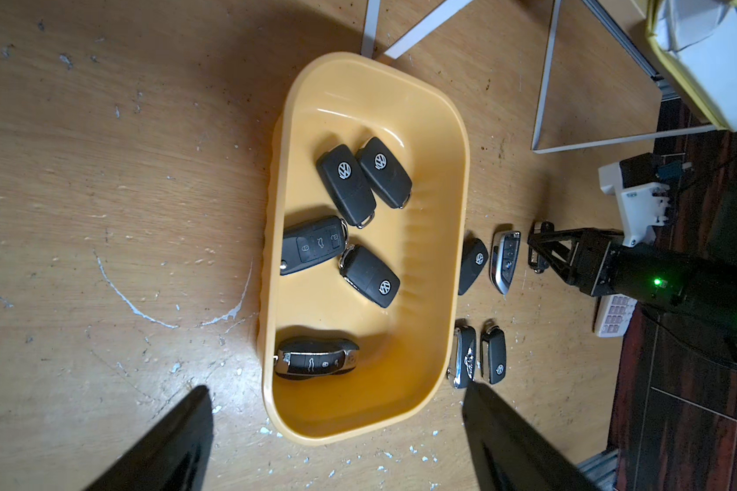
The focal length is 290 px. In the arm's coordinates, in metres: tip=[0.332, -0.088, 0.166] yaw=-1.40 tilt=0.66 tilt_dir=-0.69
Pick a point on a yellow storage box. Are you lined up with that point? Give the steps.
Yellow storage box: pixel (358, 102)
Going straight down, the gripper lands at: (232, 290)
Gap right in the image ≈ 0.099 m
Gap up in the image ≈ 0.142 m
Image right, in the arm's axes = (cos(yaw), sin(yaw)) = (cos(-1.40), sin(-1.40)) = (0.170, -0.985)
Image up, in the arm's axes = (-sin(yaw), cos(yaw)) = (0.985, 0.170)
Move = gap right * image right + gap up * image up = 0.099 * (0.170, -0.985) + 0.142 * (0.985, 0.170) = (0.157, -0.073) m
Target = tip + move = (0.332, -0.088) + (0.157, -0.073) = (0.489, -0.161) m
Length of the move = sqrt(0.157^2 + (-0.073)^2) = 0.173 m
Lined up (within 0.02 m)? 0.173 >= 0.02, so no
